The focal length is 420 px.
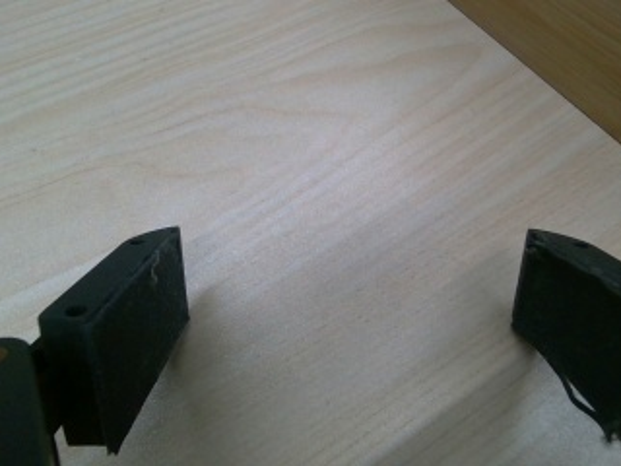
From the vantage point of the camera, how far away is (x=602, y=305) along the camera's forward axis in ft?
0.226

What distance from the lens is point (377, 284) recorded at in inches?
4.12

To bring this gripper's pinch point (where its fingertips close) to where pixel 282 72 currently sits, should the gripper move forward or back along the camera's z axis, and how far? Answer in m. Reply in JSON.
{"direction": "forward", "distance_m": 0.027}

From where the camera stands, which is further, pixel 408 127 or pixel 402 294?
pixel 408 127

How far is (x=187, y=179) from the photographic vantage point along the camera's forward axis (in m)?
0.121

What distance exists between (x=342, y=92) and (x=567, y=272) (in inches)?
3.46

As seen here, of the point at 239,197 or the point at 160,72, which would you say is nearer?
the point at 239,197

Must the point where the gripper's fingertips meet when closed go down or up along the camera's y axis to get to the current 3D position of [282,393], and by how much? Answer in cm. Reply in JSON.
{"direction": "down", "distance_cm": 2.8}

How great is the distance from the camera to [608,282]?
0.223 feet

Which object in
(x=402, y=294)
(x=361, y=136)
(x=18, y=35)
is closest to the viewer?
(x=402, y=294)

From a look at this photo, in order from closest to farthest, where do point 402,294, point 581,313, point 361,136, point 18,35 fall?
point 581,313 < point 402,294 < point 361,136 < point 18,35

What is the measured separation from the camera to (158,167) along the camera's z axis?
0.404 ft

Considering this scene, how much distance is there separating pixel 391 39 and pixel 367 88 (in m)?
0.026

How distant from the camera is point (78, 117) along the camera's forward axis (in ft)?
0.436

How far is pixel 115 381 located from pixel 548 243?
0.081m

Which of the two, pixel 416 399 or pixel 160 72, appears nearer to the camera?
pixel 416 399

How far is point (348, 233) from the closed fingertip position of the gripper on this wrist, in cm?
0.8

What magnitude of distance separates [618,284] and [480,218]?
0.047m

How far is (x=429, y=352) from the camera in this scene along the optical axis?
9.7cm

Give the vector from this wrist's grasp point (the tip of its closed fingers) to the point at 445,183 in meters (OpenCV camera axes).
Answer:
(0.027, -0.021, 0.005)

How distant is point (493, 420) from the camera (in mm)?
90

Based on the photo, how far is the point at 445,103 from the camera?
0.435 feet

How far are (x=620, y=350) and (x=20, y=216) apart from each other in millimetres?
141

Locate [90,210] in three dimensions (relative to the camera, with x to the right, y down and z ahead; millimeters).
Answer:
(-61, -6, 117)

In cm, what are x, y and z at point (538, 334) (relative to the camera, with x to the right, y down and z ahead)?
(4.5, 2.0, 8.2)

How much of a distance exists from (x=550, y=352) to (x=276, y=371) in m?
0.058

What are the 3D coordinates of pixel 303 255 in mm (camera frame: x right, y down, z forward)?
(-2, 6, 109)
